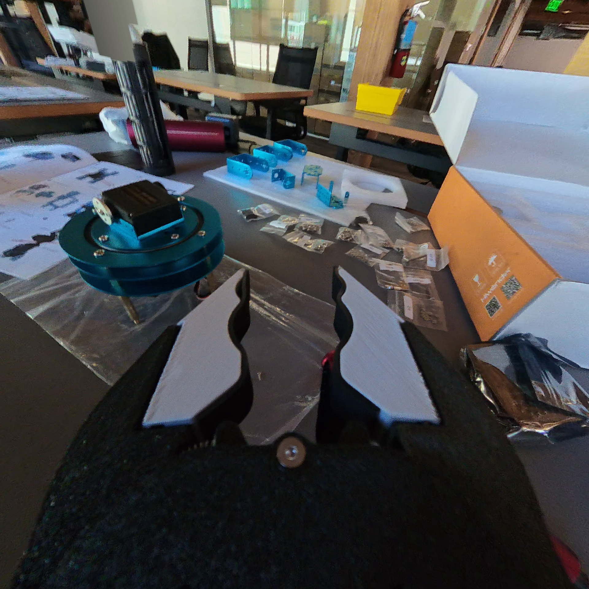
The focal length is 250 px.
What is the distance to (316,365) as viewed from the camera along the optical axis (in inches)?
8.27

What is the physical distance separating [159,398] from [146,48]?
530mm

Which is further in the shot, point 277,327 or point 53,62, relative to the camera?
point 53,62

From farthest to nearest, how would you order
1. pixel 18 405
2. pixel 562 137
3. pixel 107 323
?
1. pixel 562 137
2. pixel 107 323
3. pixel 18 405

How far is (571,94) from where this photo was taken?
0.51m

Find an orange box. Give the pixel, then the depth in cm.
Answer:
(478, 248), 27.4 cm

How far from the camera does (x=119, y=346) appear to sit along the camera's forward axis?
20.7cm

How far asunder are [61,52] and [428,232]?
435.2 centimetres

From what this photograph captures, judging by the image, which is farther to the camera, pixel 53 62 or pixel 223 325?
pixel 53 62

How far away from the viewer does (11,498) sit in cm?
13.6

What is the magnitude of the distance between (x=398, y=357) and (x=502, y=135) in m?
0.65

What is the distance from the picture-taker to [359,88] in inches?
48.56

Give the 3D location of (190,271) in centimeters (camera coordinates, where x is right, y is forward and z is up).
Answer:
(-8.3, 19.7, 1.9)

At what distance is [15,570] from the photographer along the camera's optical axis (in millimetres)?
118

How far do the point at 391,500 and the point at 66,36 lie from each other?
359.5 centimetres

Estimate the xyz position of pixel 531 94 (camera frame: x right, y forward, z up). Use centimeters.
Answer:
(49.9, 52.1, 42.1)

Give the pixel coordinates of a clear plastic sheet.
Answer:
(280, 318)

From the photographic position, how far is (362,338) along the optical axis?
0.09 m

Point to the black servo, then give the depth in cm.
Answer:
[143, 204], 18.8 cm

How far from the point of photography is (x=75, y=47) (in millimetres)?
2402
